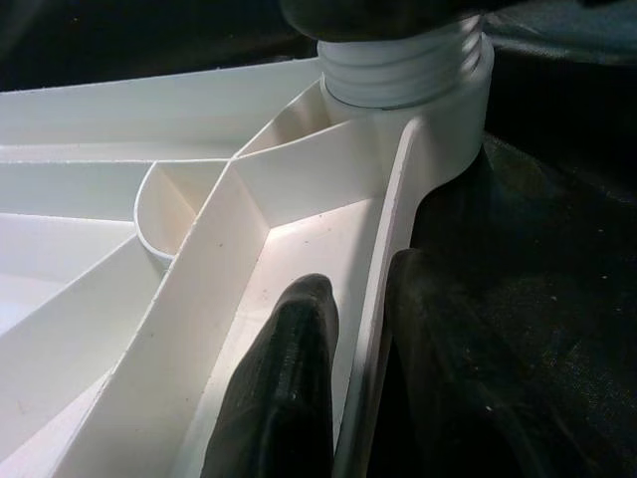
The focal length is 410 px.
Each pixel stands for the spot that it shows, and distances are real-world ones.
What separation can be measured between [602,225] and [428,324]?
8.2 cm

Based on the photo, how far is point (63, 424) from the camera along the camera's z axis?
126mm

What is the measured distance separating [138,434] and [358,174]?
0.101m

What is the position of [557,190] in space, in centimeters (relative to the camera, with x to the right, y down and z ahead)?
(7.5, -1.5, 12.9)

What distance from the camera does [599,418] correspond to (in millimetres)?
88

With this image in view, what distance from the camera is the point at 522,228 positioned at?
0.124 m

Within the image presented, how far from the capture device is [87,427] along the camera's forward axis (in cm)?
8.7

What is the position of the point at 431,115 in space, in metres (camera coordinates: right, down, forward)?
(0.033, -0.038, 0.122)

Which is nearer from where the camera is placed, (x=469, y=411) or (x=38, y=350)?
(x=469, y=411)

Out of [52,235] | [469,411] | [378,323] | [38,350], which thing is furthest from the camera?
[52,235]

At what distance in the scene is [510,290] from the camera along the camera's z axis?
0.112 metres

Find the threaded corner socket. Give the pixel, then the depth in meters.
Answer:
[403, 74], 0.114 meters

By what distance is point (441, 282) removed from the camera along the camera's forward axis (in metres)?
0.082

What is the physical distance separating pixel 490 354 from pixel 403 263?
34 millimetres

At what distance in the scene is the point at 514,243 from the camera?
122 mm

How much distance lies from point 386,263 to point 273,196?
65 mm

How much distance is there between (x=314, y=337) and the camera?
71 mm

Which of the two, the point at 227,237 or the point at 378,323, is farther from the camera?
the point at 227,237
